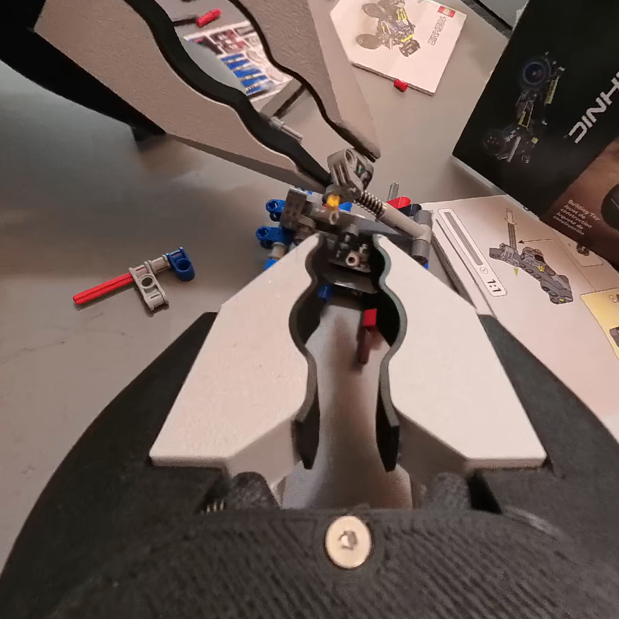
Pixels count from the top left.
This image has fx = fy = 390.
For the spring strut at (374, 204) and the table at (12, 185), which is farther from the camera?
the table
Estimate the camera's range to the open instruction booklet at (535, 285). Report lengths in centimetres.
roughly 19.3 cm
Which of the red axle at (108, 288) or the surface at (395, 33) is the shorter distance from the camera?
the red axle at (108, 288)
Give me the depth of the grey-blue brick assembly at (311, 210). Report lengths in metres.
roughly 0.156 m
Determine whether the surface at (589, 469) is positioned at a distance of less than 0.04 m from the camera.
no
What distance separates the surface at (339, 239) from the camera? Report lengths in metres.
roughly 0.149 m
